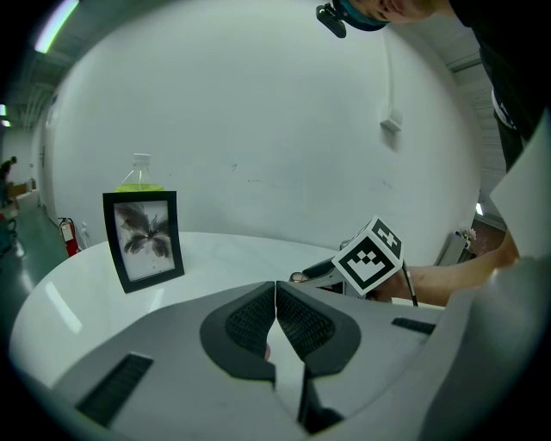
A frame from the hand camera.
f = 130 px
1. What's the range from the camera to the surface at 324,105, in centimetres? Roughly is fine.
around 36 cm
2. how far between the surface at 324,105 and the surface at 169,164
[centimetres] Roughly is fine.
around 60 cm
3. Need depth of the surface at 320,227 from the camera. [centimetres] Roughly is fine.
around 48 cm
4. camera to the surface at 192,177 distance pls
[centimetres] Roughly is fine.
around 41 cm
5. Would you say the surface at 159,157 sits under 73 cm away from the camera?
yes
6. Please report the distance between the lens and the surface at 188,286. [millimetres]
around 194 mm
